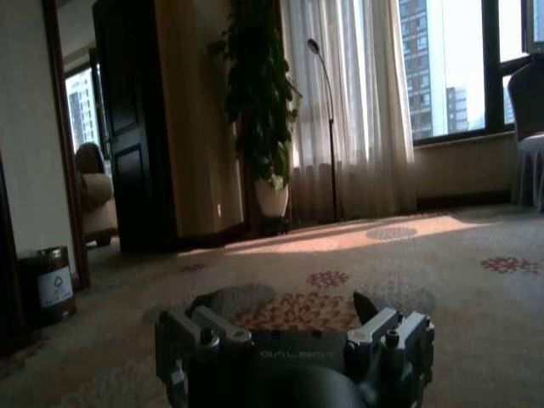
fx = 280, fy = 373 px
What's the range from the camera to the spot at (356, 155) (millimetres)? 2892 mm
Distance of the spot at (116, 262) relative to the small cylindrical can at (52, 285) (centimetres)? 117.3 cm
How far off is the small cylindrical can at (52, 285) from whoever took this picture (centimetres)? 132.9 cm
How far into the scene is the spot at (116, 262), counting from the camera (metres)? 2.451 m
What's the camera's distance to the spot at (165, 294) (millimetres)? 1512 mm
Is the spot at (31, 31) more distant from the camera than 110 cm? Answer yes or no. yes
